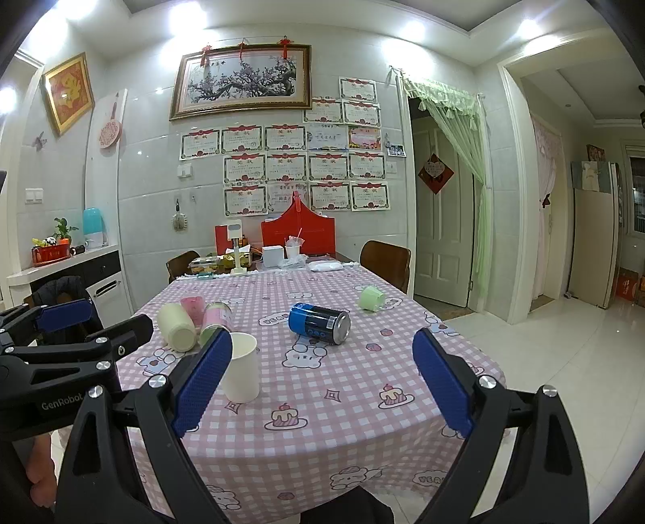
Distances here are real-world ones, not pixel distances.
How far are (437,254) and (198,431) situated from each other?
2612 millimetres

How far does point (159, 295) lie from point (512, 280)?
250.2cm

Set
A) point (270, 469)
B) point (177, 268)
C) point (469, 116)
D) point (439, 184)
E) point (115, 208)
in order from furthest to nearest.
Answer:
point (439, 184) > point (469, 116) > point (115, 208) > point (177, 268) > point (270, 469)

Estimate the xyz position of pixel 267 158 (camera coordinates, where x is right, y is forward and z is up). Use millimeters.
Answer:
(-343, 1461, 657)

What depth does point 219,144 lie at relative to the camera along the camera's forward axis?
137.7cm

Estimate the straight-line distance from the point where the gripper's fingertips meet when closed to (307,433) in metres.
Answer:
0.211

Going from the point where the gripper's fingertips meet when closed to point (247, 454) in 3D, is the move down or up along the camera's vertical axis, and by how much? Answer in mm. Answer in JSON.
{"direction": "down", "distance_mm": 184}

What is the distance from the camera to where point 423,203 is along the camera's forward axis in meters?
2.475

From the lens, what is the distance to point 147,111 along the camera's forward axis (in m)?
1.190

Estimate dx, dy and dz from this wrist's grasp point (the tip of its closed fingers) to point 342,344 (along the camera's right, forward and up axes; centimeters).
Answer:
(3.9, 33.9, -12.3)

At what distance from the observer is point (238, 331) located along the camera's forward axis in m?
0.529

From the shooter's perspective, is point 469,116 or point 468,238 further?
point 468,238

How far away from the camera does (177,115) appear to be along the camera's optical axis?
1.244 meters

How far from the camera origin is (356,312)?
62.1 cm

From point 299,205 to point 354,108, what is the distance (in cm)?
85.7

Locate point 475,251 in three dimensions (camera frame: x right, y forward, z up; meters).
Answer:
(1.478, 2.066, 0.105)

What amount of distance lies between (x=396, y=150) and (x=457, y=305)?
65.81 inches

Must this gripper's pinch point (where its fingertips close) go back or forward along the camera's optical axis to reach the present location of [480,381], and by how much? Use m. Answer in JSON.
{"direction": "back", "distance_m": 0.058}

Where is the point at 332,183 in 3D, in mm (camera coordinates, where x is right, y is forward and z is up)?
(71, 1577, 514)

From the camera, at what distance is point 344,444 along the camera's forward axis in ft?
0.761

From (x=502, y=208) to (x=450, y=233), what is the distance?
631 millimetres

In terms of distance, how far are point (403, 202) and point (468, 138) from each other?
36.70 inches

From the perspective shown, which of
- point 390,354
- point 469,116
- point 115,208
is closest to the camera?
point 390,354

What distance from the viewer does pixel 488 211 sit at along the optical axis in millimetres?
1875

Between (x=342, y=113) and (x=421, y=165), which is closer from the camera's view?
(x=342, y=113)

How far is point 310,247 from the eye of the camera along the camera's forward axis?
140.6 centimetres

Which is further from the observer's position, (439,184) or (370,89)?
(439,184)
